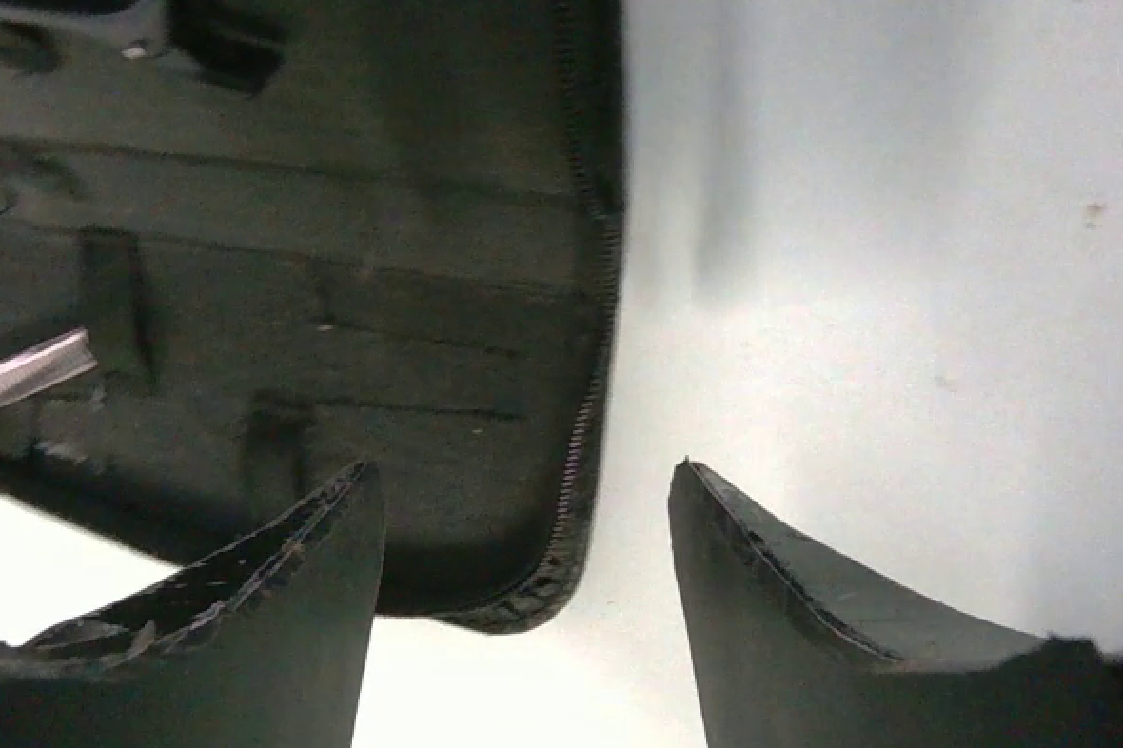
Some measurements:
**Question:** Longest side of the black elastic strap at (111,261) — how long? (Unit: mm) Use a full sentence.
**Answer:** A ruler laid along the black elastic strap at (111,261) would read about 41 millimetres.

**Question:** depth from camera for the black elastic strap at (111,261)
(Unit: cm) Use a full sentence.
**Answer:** Relative to the camera, the black elastic strap at (111,261) sits at a depth of 20.6 centimetres.

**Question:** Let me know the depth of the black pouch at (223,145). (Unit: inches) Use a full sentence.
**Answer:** The black pouch at (223,145) has a depth from the camera of 7.2 inches.

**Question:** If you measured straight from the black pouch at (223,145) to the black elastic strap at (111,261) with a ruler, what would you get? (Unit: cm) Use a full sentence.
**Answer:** The straight-line distance between the black pouch at (223,145) and the black elastic strap at (111,261) is 5.0 centimetres.

